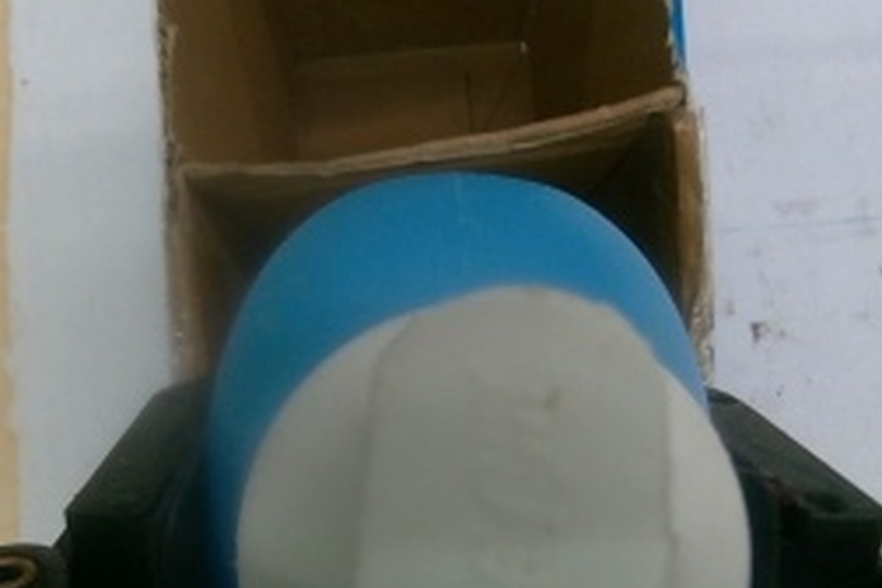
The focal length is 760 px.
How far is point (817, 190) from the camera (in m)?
0.293
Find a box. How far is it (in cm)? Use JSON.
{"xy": [362, 71], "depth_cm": 30.6}
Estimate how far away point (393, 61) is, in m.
0.305
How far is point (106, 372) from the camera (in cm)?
31.8
